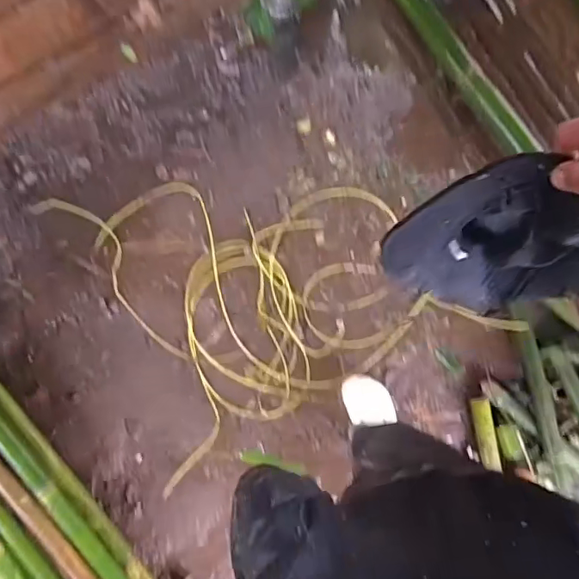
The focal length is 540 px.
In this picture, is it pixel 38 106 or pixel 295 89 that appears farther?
pixel 295 89

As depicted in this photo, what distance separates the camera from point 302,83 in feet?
5.050

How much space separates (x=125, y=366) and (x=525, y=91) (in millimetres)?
1119

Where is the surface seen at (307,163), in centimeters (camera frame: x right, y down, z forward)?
(4.9, -34.4, 151.6)

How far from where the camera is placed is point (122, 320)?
1438mm

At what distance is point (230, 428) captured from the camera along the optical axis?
1396 millimetres

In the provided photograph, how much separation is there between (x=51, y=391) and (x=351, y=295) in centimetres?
84.1

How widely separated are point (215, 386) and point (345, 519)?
898 mm

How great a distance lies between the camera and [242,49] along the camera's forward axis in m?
1.568

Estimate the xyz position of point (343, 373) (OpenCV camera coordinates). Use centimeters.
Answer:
(14.3, 22.7, 142.1)

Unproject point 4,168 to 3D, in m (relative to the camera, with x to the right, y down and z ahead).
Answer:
(-0.799, -0.336, 1.516)

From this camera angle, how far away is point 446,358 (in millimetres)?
1448

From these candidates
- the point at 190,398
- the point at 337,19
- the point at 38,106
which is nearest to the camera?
the point at 38,106

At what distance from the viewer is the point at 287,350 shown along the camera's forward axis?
1.431m

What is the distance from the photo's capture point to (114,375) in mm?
1423

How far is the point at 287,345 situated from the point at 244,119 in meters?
0.643

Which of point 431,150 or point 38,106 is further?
point 431,150

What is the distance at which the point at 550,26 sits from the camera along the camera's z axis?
0.996 metres

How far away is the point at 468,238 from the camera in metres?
0.642

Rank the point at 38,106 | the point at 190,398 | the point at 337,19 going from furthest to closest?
the point at 337,19 → the point at 190,398 → the point at 38,106

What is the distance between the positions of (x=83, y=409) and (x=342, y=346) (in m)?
0.709

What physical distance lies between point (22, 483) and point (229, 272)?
70.5 centimetres
